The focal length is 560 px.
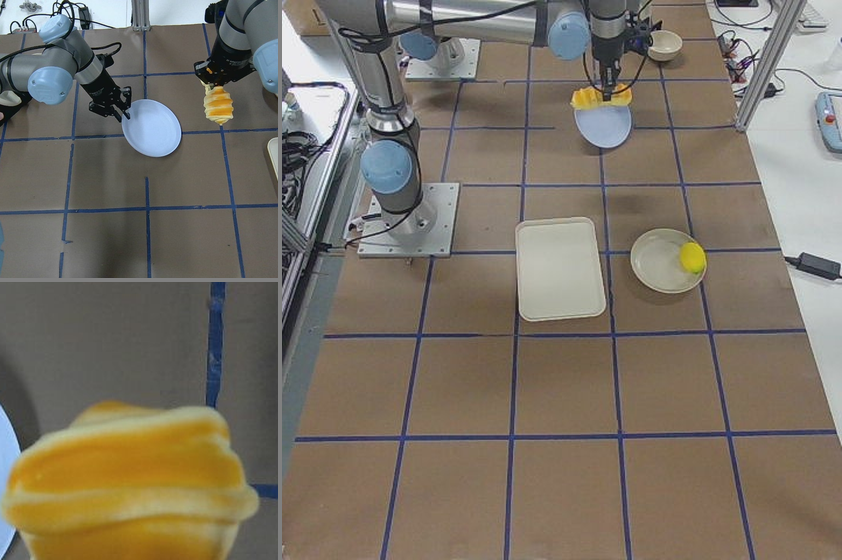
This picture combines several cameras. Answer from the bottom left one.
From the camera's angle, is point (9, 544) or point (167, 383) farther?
point (167, 383)

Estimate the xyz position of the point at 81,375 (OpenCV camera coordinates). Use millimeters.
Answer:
(-41, -33, 398)

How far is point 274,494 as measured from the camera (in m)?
0.412

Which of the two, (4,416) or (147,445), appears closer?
(147,445)

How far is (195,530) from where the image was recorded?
13.1cm

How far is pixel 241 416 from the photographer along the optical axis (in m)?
0.408

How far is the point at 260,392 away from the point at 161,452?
0.948 ft

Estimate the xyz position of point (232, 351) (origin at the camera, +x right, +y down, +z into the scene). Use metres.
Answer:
(0.066, -0.049, 0.406)

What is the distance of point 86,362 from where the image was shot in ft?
1.306

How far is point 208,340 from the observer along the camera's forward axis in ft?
1.327

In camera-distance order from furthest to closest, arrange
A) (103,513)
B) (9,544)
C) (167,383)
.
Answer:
(167,383)
(9,544)
(103,513)

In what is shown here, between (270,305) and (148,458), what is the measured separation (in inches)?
11.96

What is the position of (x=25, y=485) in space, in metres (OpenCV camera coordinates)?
(-0.027, 0.015, 0.130)

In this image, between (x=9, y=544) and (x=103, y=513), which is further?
(x=9, y=544)

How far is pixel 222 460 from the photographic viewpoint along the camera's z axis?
0.139 metres

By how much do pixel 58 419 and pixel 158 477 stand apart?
276 millimetres

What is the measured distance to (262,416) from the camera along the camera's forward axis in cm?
40.9

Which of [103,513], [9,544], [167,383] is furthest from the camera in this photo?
[167,383]

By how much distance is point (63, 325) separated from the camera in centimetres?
39.6

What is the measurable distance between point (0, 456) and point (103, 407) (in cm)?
25.2

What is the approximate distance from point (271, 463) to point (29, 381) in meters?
0.183

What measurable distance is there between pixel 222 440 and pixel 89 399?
265 millimetres

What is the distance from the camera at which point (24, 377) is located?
0.395m
